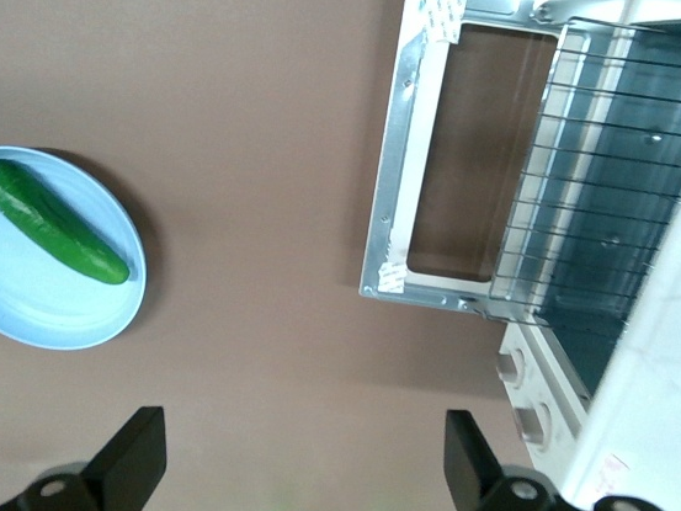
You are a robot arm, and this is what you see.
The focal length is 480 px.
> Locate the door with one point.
(x=419, y=161)
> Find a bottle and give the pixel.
not in frame
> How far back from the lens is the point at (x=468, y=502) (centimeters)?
11.0
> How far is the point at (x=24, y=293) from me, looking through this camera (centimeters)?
52.2
